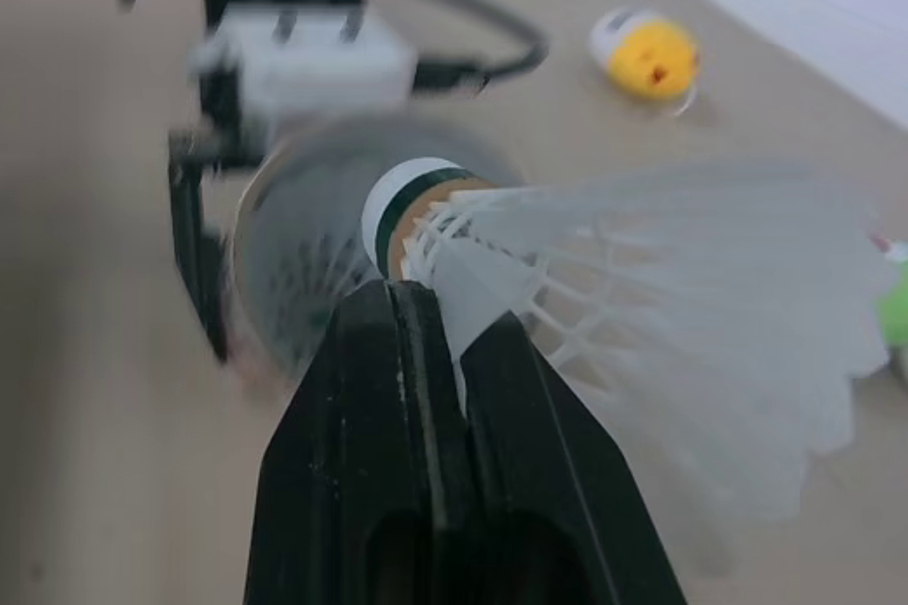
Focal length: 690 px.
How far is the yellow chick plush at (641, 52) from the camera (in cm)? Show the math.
Physical size ≈ 9.1 cm
Opposite edges: (594, 28), (695, 79)
Apparent size = √((695 − 594)² + (79 − 28)²) = 113 px
Depth = focal length × physical size ÷ apparent size = 690 × 9.1 ÷ 113 = 55.6 cm
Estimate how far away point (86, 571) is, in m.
0.23
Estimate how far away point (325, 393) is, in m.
0.07
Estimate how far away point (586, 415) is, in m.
0.07
